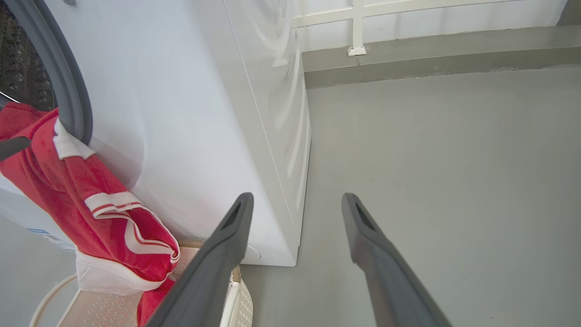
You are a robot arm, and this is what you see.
Depth-wise, how much farther is the spot at pixel <68, 299> than the spot at pixel <171, 303>? A rough figure will do.
Answer: 27 cm.
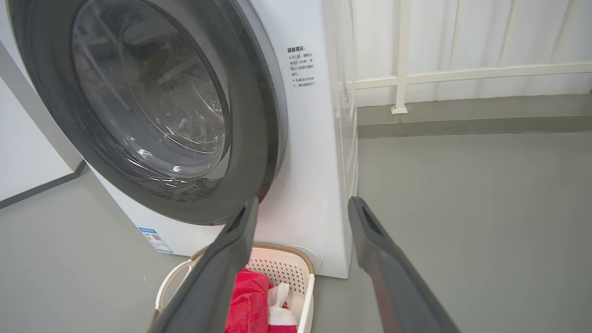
Depth-wise, how much farther is the spot at pixel <452, 157> than the spot at pixel <534, 228>? A rough figure will do.
Answer: 31 cm.
